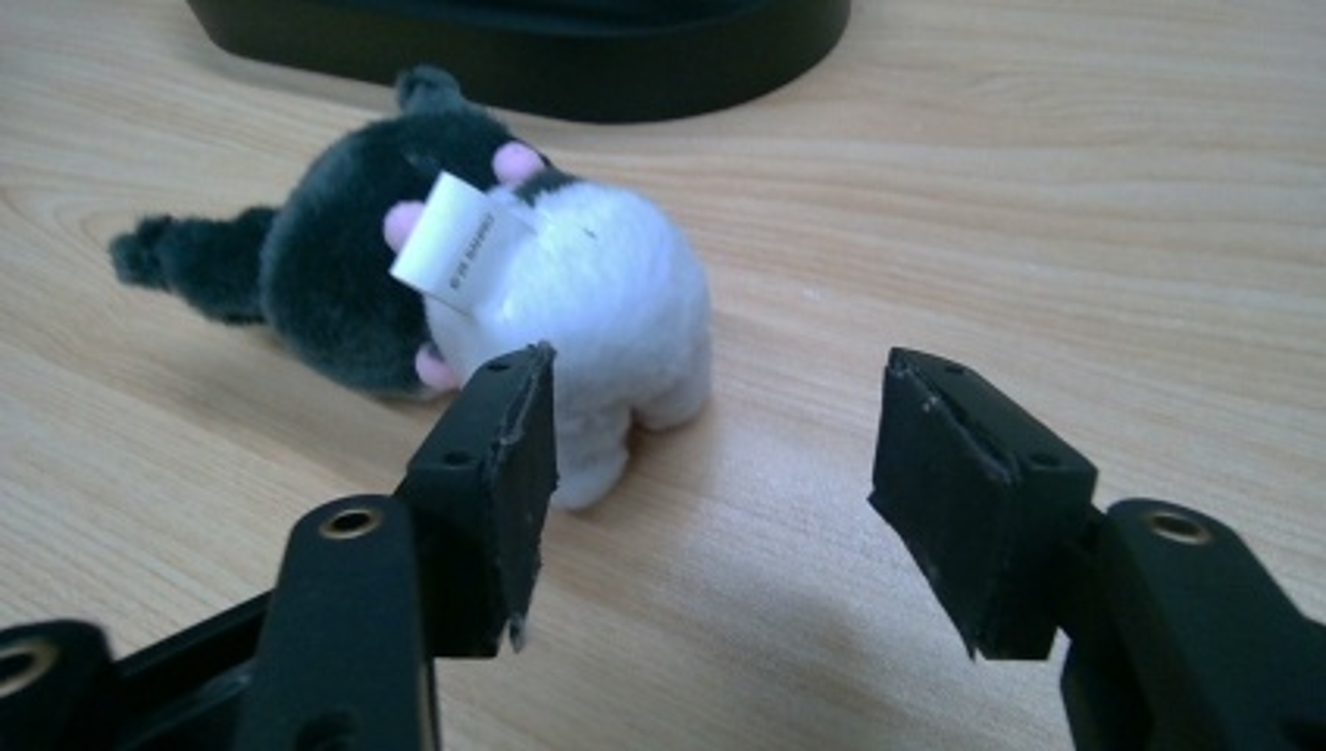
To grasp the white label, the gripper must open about 0.5in.
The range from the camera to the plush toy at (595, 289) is 4.3in.
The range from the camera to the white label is 4.1in.
